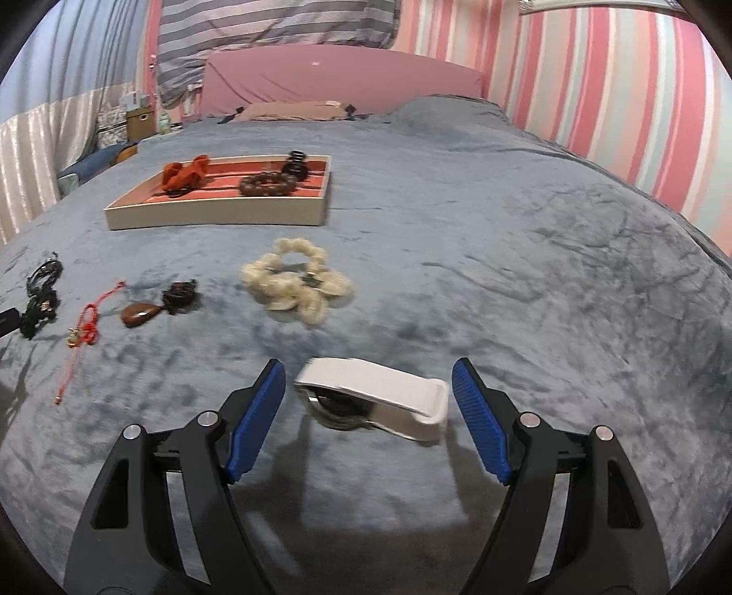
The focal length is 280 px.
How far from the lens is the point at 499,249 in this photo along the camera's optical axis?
308 millimetres

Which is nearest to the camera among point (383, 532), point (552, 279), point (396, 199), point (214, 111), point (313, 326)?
point (383, 532)

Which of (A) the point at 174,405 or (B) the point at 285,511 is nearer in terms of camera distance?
(B) the point at 285,511

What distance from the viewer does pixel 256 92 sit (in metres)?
1.459

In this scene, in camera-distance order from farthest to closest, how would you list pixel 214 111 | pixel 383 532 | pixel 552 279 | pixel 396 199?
pixel 214 111
pixel 396 199
pixel 552 279
pixel 383 532

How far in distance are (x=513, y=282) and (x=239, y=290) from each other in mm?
261

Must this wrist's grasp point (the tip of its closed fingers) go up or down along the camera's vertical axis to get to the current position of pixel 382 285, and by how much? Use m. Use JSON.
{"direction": "up", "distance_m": 0.041}

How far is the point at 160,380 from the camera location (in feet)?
0.463

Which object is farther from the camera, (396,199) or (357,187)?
(357,187)

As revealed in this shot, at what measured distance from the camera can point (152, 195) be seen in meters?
0.381

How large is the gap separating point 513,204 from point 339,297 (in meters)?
0.351

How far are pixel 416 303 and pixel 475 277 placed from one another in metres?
0.079

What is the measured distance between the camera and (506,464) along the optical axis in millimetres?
58

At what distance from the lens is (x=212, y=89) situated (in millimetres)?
1381

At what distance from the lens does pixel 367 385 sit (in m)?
0.138

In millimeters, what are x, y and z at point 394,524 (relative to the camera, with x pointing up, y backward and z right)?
(-113, -102, 14)

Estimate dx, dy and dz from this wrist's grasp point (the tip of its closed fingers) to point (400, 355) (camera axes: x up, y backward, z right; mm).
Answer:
(-7, -58, 22)

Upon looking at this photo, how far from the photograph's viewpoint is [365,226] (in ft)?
1.079

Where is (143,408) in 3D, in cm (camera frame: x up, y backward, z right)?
(-7.3, -12.4, -13.8)

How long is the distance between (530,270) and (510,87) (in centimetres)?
176.6

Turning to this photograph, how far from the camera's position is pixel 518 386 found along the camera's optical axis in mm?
173

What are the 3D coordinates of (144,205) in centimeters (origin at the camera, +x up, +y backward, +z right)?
(11.0, -26.9, -28.6)

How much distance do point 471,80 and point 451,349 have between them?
2.174m

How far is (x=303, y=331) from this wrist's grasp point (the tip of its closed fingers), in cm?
7.9

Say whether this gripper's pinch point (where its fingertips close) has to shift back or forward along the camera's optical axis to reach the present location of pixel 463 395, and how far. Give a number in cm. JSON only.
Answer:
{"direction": "back", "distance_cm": 2.8}

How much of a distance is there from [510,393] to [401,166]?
56.4cm

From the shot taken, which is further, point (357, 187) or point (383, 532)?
point (357, 187)
